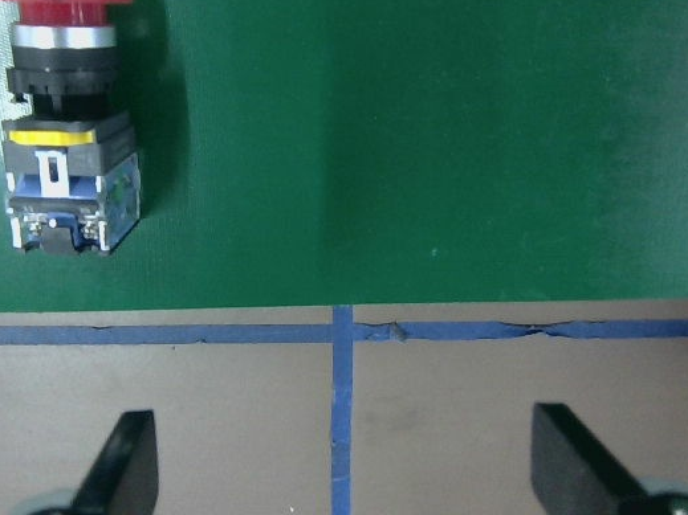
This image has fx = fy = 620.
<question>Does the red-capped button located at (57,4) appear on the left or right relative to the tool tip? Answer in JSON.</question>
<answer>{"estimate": "left"}</answer>
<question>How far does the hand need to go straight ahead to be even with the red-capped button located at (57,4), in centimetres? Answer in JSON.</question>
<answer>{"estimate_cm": 2.2}</answer>
